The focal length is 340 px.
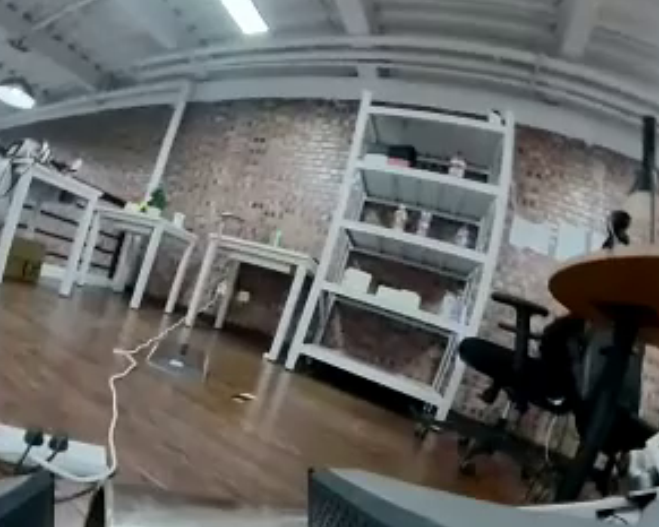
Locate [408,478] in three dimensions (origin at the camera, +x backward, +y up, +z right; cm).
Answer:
(-101.8, -65.6, 29.4)

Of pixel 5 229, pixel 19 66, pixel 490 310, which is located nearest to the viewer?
pixel 5 229

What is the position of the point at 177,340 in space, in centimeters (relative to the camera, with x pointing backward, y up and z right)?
(-170.9, -42.1, -80.8)

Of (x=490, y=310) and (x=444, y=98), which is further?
(x=444, y=98)

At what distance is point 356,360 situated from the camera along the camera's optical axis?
98.91 inches

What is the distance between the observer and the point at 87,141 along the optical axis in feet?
12.811

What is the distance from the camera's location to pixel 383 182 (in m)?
2.584

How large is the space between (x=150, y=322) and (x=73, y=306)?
1.752 feet

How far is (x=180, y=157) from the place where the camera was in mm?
3497

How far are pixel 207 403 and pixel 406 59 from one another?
3.002 m

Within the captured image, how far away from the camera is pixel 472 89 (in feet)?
10.007

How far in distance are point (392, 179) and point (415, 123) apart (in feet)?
1.410

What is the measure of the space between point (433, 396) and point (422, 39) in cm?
249.1

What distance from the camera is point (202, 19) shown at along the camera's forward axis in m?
3.033

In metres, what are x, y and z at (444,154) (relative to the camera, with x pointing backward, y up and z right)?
(-2.783, 0.825, 0.909)

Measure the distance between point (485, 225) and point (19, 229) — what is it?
3611mm

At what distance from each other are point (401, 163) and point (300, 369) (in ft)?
4.953

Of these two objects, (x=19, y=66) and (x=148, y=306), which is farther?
(x=19, y=66)

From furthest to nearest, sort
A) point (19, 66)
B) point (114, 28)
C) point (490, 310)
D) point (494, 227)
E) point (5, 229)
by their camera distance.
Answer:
point (19, 66) → point (114, 28) → point (490, 310) → point (494, 227) → point (5, 229)

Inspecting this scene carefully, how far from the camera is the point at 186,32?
3.154 m

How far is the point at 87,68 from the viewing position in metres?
3.644

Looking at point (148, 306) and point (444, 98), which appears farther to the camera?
point (444, 98)

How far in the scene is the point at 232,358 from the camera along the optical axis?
5.917ft
